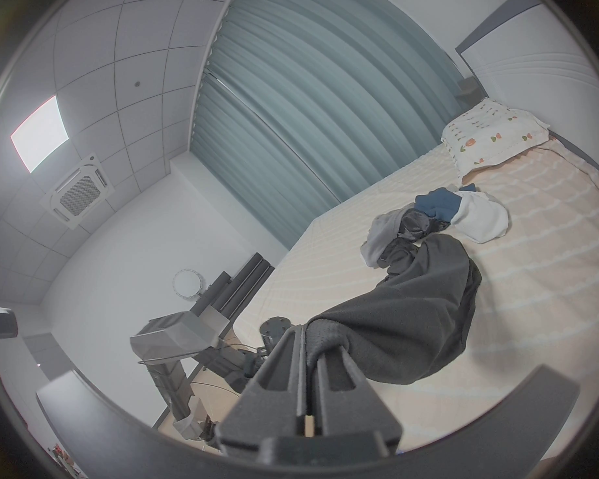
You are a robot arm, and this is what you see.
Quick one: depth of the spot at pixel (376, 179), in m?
1.536m
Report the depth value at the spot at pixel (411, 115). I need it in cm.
99.4cm
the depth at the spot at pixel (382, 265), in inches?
21.4in
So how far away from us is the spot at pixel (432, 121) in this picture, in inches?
36.9in
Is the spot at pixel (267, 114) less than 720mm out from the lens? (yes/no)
no
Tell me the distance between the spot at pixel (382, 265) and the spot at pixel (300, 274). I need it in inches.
23.7in
